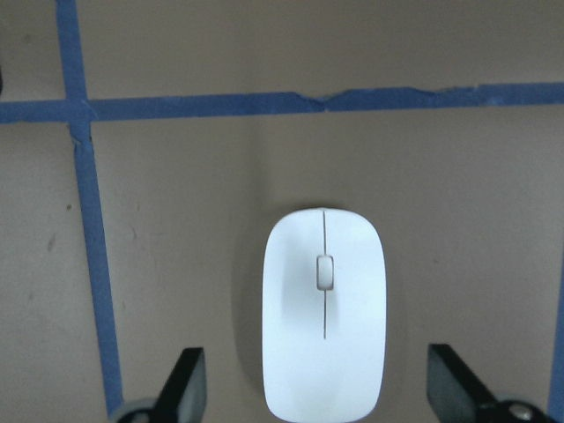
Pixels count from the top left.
In the image seen by the wrist camera, must the arm shift upward or downward to aim at the mouse @ (323,272)? The answer is up.
Looking at the image, how far left or right of the fingertips is the mouse @ (323,272)? About 7 millimetres to the right.
how much further does the gripper need to advance to be level with the mouse @ (323,272) 35 millimetres from the fingertips.
